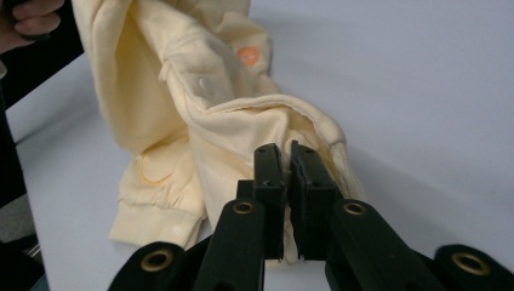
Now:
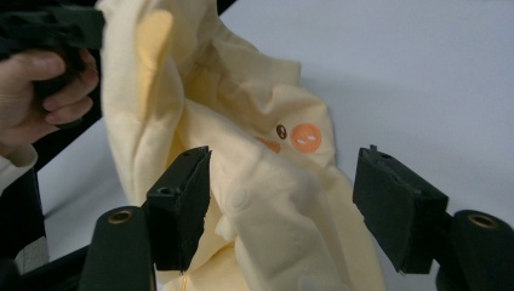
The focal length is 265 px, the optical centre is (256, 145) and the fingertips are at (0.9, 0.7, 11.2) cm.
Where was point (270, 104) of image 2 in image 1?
[221, 26]
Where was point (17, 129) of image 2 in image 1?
out of view
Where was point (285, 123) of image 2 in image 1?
[233, 45]
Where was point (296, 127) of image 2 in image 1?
[241, 49]
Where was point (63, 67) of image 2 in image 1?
out of view
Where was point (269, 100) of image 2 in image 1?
[220, 22]
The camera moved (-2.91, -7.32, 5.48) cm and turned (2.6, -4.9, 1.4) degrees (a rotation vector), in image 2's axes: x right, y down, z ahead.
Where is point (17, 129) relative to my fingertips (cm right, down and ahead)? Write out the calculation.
Match in image 1: out of view, so can't triangulate
Estimated depth ≈ 24.3 cm
Right of the camera ≈ -22.2 cm
Down from the camera ≈ -1.5 cm
From the fingertips = (right, down, depth) - fingertips = (-22.2, -1.5, 24.3) - (0.9, 0.7, 11.2) = (-23.1, -2.2, 13.1) cm
Between the fingers? no
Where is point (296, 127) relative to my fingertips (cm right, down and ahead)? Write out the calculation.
Match in image 1: (241, 49)
Lens distortion: small
Corrected for the turn = (241, 49) rotated by (-2.6, 4.9, -1.4) degrees = (262, 63)
Shift in y = 63 - 127 = -64 px
Pixels from centre = 63 - 145 = -82 px
Depth = (focal length · move down - pixels from centre · move ahead) / shift = (265 · (-7.32) - (-82) · 5.48) / (-64) = (-1939.8 - (-449.36)) / (-64) = -1490.44 / (-64) = 23.3 cm
Right of the camera = (x - centre x) · depth / focal length = (296 - 256) · 23.3 / 265 = 3.5 cm
Down from the camera = (y - centre y) · depth / focal length = (127 - 145) · 23.3 / 265 = -1.6 cm
From the fingertips = (right, down, depth) - fingertips = (3.5, -1.6, 23.3) - (0.9, 0.7, 11.2) = (2.6, -2.3, 12.1) cm
Between the fingers? no
